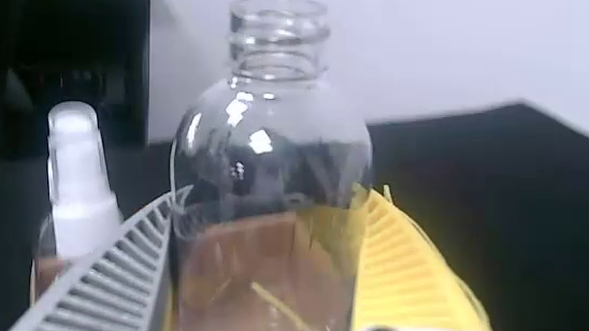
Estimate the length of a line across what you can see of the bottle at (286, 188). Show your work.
Physical size ≈ 4.3 cm
Edges: (172, 188), (369, 188)
Apparent size = 369 - 172 = 197 px
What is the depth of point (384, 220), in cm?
11.2
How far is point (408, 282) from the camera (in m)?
0.095
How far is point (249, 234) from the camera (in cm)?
9.8
